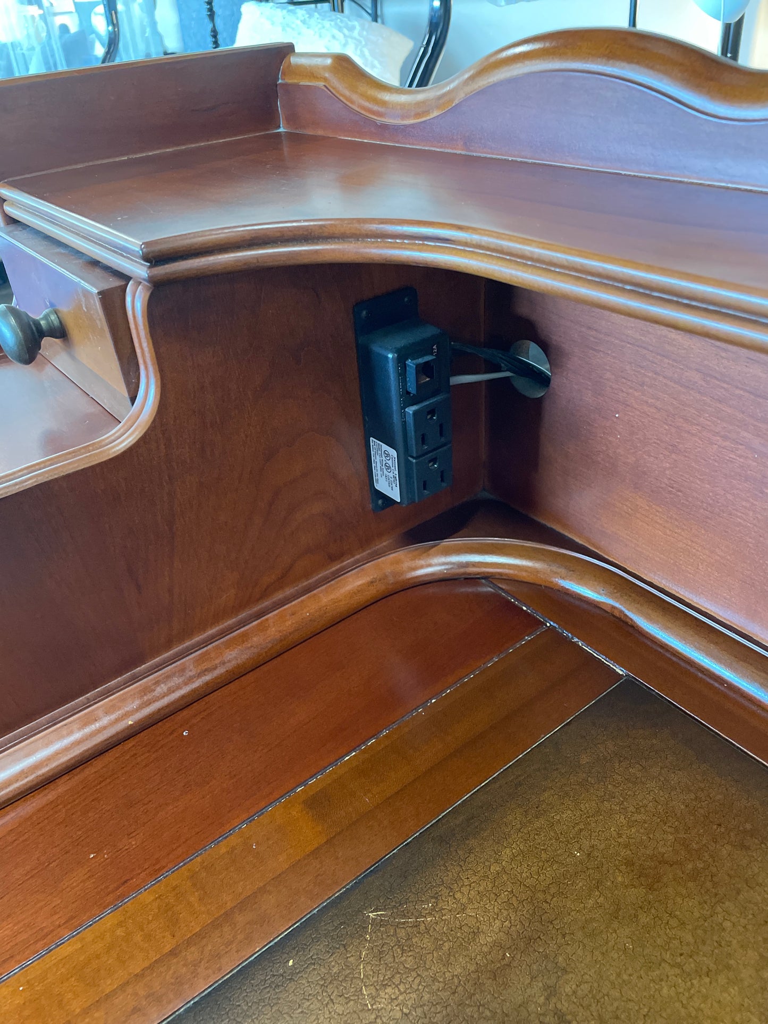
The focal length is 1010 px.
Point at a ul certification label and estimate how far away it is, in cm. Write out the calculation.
Pixel: (385, 469)
Opposite edges: (374, 437), (396, 501)
Size in pixels = √((396 − 374)² + (501 − 437)²) = 68 px
Physical size ≈ 4.3 cm
Distance from the camera = focal length × physical size / size in pixels = 1010 × 4.3 / 68 = 63.9 cm
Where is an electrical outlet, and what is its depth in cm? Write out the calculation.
Pixel: (404, 398)
Opposite edges: (393, 292), (412, 501)
Size in pixels = √((412 − 393)² + (501 − 292)²) = 210 px
Physical size ≈ 12.9 cm
Distance from the camera = focal length × physical size / size in pixels = 1010 × 12.9 / 210 = 62.0 cm
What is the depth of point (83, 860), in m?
0.526
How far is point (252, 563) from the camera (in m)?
0.623
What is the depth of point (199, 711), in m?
0.597
